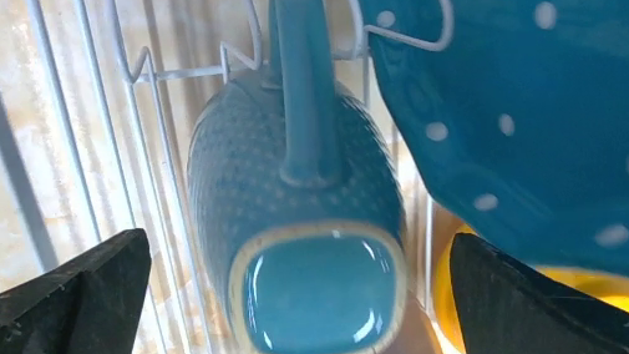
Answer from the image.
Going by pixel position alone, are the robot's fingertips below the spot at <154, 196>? yes
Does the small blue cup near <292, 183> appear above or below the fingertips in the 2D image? above
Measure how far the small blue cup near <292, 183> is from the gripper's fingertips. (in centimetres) 2.0
